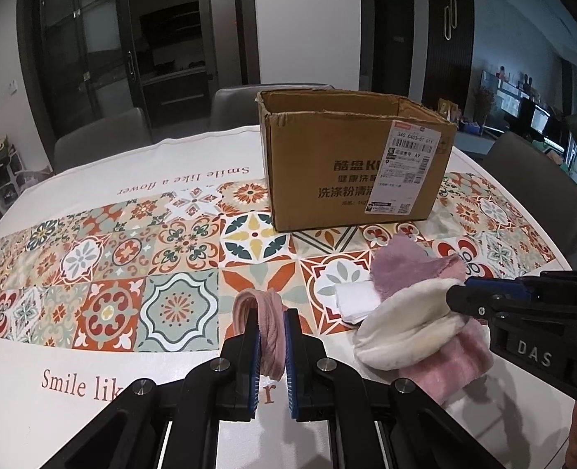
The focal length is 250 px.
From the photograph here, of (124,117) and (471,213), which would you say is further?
(124,117)

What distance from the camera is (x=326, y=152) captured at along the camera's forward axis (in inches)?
9.83

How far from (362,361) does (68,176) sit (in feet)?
2.748

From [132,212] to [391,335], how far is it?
1.325 feet

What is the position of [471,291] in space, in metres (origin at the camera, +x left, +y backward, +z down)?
(-0.113, -0.123, 0.032)

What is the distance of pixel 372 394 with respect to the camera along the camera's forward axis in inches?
2.57

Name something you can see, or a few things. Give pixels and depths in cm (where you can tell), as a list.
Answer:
- patterned tile band (176, 260)
- box (316, 169): 26.2 cm
- pink ribbed sock (263, 301): 11.6 cm

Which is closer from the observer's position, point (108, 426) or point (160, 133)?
point (108, 426)

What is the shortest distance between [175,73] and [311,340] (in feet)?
11.243

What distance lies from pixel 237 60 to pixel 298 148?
4.507 feet

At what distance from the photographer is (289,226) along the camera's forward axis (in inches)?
12.26

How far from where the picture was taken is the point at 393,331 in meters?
0.165

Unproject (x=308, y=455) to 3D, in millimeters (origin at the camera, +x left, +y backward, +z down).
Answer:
(-18, -137, 166)

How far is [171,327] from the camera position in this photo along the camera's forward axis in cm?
21.9

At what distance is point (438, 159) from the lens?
27.0 cm

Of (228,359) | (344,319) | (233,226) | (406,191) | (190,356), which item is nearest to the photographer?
(228,359)

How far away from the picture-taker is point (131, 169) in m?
0.496

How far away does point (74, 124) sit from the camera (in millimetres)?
1165
